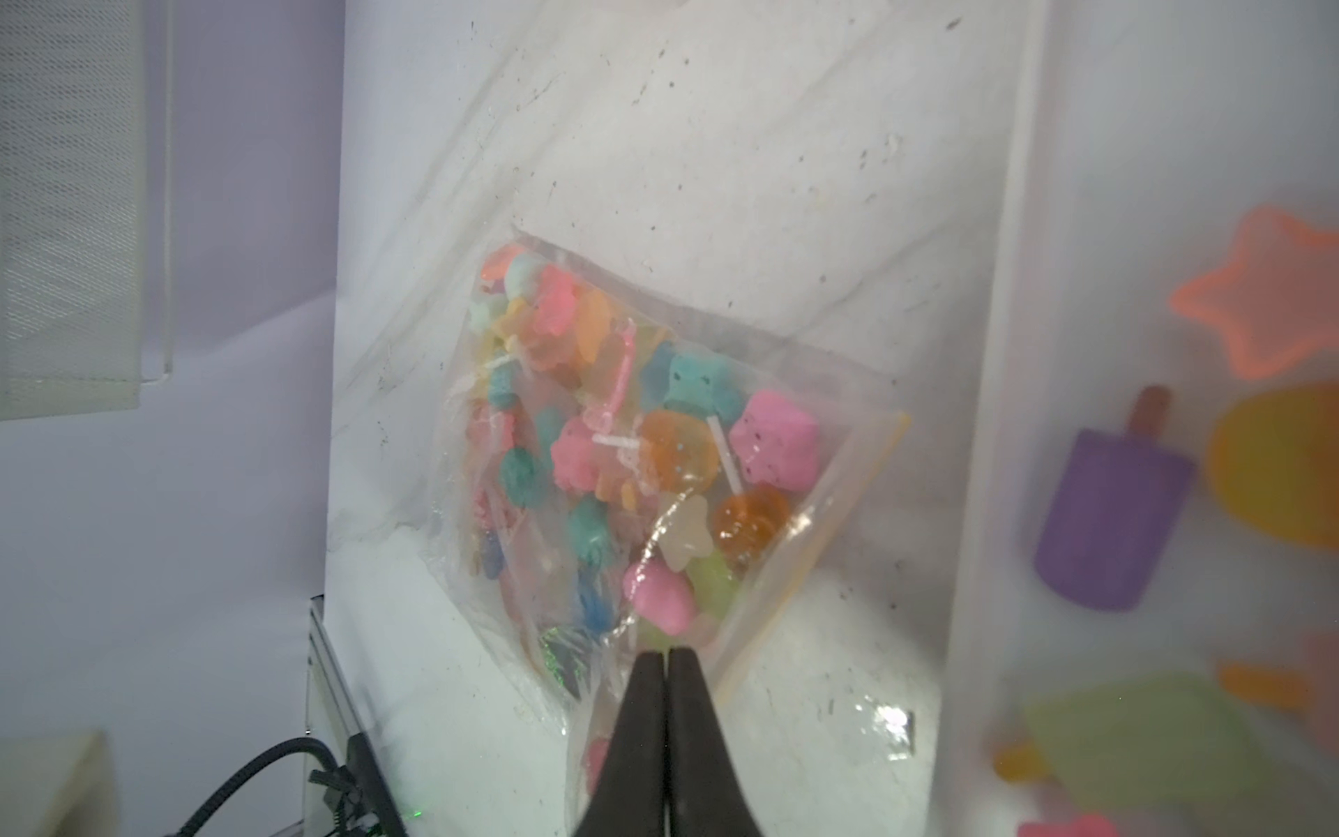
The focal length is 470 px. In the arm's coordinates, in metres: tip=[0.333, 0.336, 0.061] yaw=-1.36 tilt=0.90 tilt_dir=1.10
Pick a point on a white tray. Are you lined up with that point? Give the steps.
White tray: at (1178, 100)
Where the gripper would land if lowered straight down: (773, 620)
Gap right in the image ≈ 0.075 m
Gap up in the image ≈ 0.094 m
Image right, in the arm's axes = (cos(yaw), sin(yaw)) = (cos(-1.36), sin(-1.36)) = (0.209, -0.978)
Image up, in the arm's axes = (-sin(yaw), cos(yaw)) = (0.978, 0.209)
Move = gap right × image right + gap up × image up = 0.075 × (0.209, -0.978) + 0.094 × (0.978, 0.209) = (0.108, -0.054) m
New position = tip + move = (0.333, 0.336) + (0.108, -0.054) = (0.441, 0.282) m
Distance to move = √(0.108² + (-0.054)²) = 0.121 m
Lined up (within 0.02 m)? 0.121 ≥ 0.02, so no
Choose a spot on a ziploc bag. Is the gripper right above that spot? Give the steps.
Ziploc bag: at (662, 451)
Where the gripper would land if lowered straight down: (773, 620)
Gap right in the image ≈ -0.030 m
Gap up in the image ≈ 0.041 m
Image right, in the arm's axes = (cos(yaw), sin(yaw)) = (cos(-1.36), sin(-1.36)) = (0.209, -0.978)
Image up, in the arm's axes = (-sin(yaw), cos(yaw)) = (0.978, 0.209)
Move = gap right × image right + gap up × image up = -0.030 × (0.209, -0.978) + 0.041 × (0.978, 0.209) = (0.034, 0.038) m
New position = tip + move = (0.333, 0.336) + (0.034, 0.038) = (0.367, 0.374) m
Distance to move = √(0.034² + 0.038²) = 0.051 m
Lined up (within 0.02 m)? 0.051 ≥ 0.02, so no
